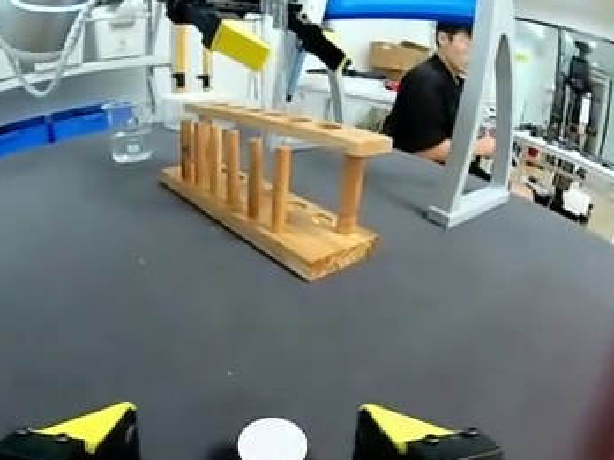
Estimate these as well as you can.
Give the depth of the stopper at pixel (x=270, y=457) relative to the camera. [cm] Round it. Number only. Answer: 9
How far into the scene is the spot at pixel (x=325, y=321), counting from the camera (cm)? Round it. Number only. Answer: 20
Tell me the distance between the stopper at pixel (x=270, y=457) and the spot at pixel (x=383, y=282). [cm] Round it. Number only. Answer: 16
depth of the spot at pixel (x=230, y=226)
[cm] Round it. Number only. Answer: 29
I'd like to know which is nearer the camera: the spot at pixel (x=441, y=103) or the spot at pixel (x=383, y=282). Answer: spot at pixel (x=383, y=282)
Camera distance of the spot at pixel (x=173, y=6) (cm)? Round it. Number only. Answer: 24
